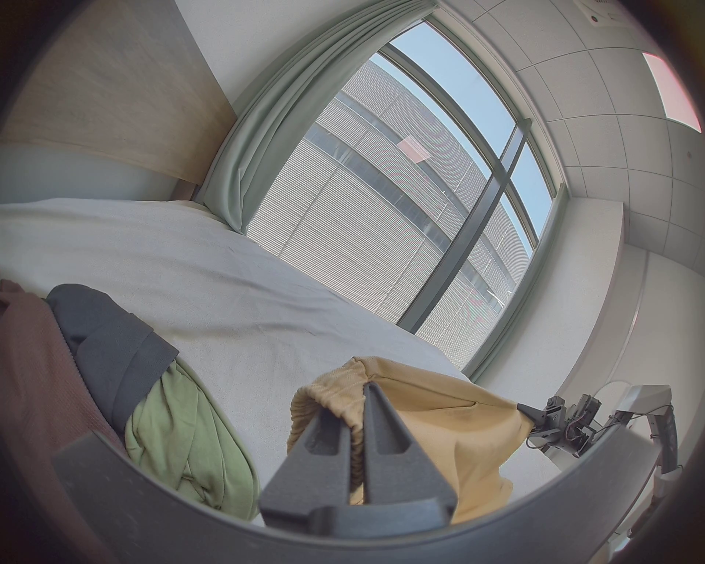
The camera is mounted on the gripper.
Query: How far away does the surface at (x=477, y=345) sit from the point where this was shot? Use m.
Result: 1.679 metres
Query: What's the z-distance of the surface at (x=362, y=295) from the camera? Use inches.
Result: 51.6 inches
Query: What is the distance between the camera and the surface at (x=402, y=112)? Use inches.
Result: 38.6 inches
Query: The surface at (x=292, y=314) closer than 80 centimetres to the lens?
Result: Yes
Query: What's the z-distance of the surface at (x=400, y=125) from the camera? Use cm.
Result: 100.9 centimetres
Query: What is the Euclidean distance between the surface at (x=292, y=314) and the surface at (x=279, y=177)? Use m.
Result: 0.820 metres
